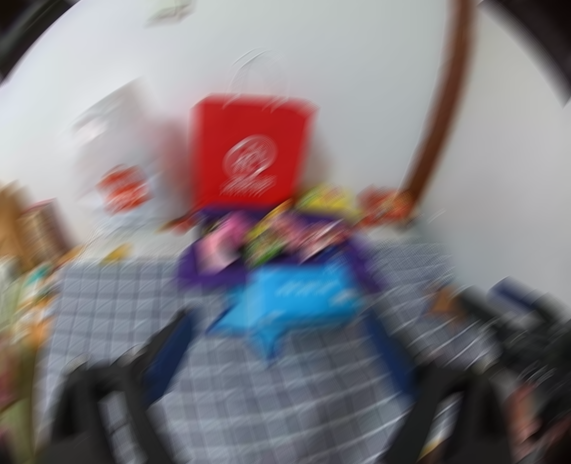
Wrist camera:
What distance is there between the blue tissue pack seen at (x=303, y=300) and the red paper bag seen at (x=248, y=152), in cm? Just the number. 30.8
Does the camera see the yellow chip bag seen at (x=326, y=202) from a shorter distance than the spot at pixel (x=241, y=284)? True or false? false
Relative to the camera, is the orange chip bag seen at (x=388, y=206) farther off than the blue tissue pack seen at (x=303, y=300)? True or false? true
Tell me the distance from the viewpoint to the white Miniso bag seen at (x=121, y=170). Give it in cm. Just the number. 32.7
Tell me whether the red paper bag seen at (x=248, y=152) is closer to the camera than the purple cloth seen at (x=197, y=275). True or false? false
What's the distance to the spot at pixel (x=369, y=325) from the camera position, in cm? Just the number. 10.1
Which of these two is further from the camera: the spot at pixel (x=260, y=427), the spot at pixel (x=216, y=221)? spot at pixel (x=216, y=221)
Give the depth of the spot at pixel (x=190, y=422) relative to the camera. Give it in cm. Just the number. 17.4
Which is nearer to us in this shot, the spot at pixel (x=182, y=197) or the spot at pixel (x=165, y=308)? spot at pixel (x=165, y=308)
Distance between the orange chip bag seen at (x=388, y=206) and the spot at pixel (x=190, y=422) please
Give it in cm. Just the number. 71.2
